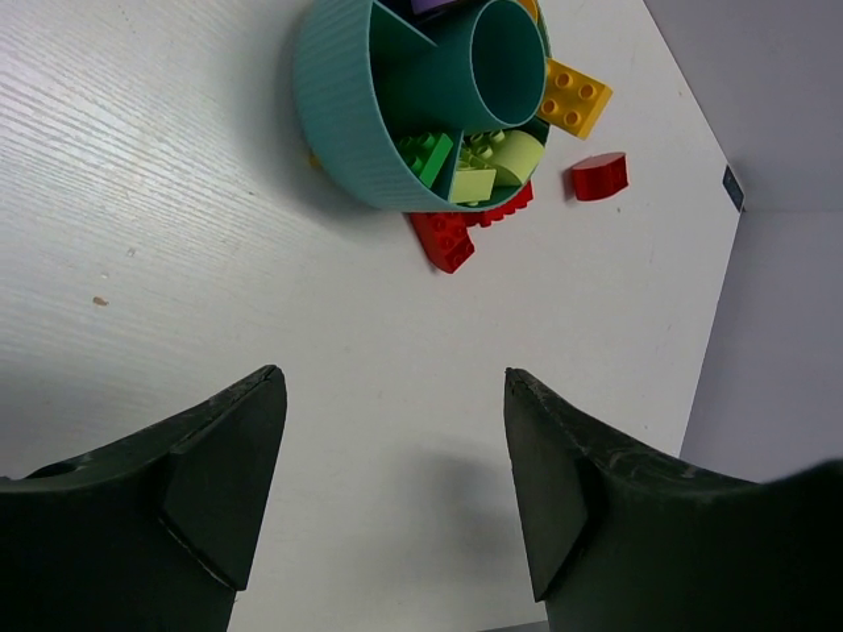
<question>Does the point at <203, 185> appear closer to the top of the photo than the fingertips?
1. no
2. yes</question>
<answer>2. yes</answer>
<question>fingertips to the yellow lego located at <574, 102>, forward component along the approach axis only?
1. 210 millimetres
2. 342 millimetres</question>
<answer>1. 210 millimetres</answer>
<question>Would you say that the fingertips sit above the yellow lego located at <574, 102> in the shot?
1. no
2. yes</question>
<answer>1. no</answer>
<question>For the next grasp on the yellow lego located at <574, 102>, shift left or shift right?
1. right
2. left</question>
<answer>1. right</answer>
